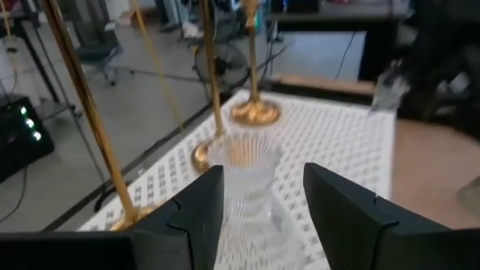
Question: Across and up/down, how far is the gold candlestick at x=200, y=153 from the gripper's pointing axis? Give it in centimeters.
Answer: Left: 5 cm and down: 6 cm.

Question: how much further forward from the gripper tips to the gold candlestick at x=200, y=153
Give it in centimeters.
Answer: 15 cm.

